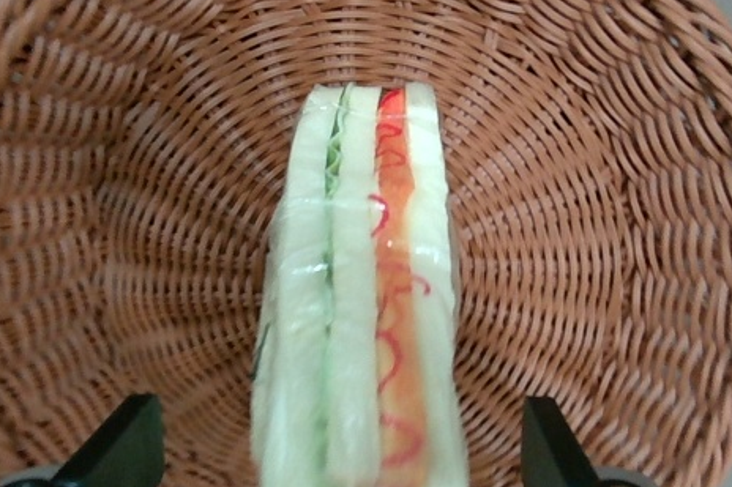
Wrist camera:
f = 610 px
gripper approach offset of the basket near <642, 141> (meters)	0.077
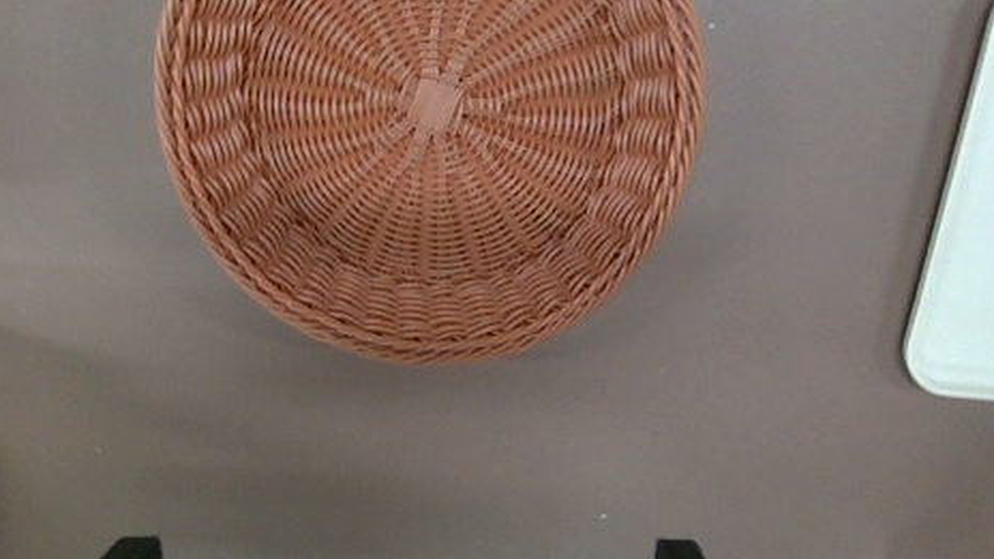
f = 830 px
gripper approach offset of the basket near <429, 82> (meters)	0.343
